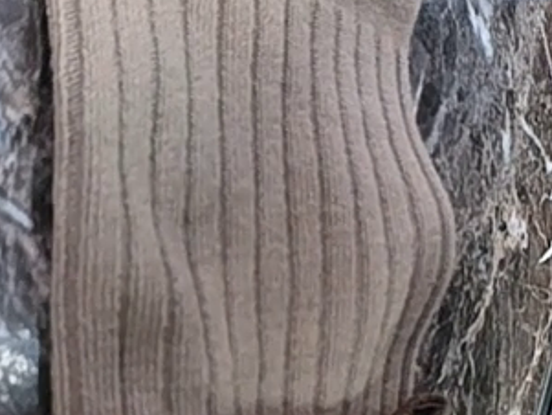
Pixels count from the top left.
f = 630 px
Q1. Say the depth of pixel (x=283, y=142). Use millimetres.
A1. 101 mm

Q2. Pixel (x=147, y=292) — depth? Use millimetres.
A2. 82 mm

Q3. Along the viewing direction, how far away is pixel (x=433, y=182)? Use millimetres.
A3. 130 mm

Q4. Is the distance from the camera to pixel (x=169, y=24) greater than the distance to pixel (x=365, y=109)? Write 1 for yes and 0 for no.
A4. 0

